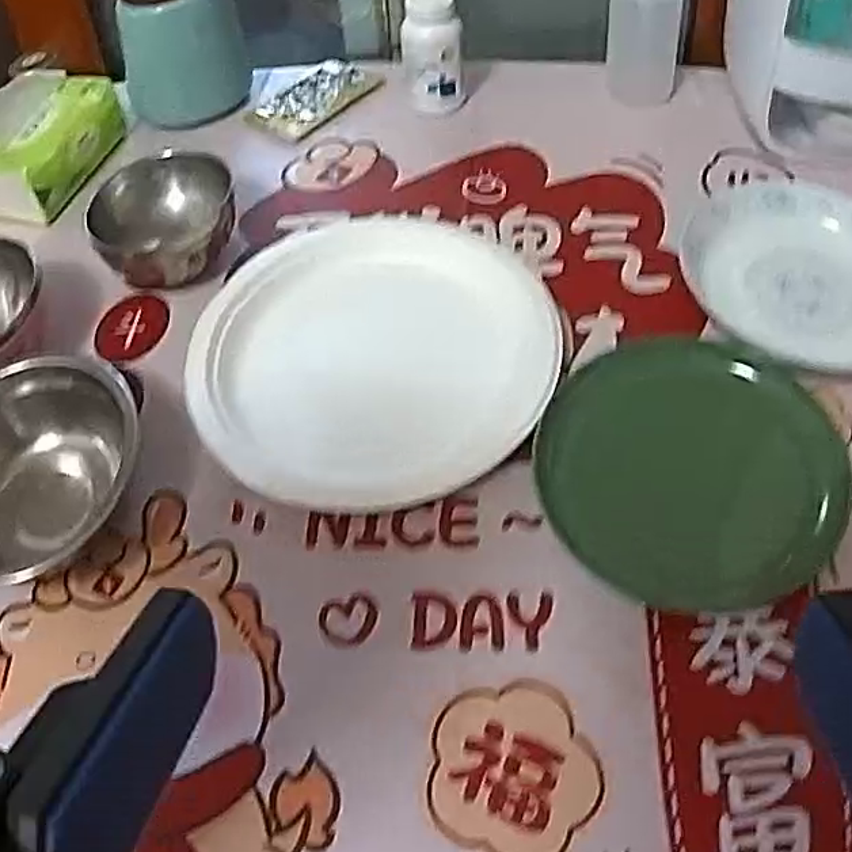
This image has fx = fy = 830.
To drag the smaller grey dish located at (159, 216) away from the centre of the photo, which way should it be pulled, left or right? left
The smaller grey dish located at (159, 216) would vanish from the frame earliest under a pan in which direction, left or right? right
